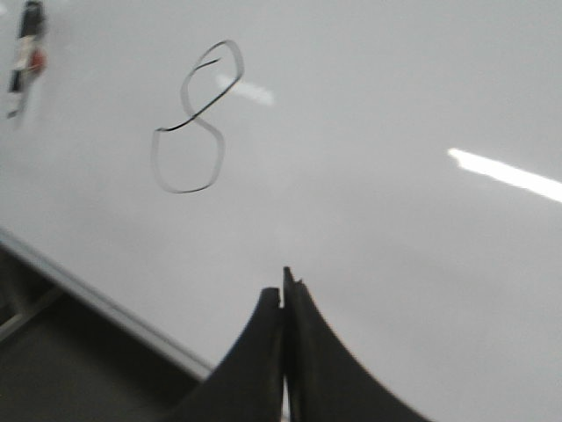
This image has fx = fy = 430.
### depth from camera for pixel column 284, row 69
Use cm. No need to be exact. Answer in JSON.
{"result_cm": 41}

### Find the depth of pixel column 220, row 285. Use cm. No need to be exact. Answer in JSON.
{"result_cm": 45}

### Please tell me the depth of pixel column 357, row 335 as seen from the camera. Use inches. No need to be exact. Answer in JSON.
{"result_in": 15}

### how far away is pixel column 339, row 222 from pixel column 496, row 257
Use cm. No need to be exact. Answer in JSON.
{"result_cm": 13}

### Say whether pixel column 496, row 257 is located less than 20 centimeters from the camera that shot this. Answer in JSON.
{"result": false}

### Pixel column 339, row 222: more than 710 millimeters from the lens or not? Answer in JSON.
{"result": false}

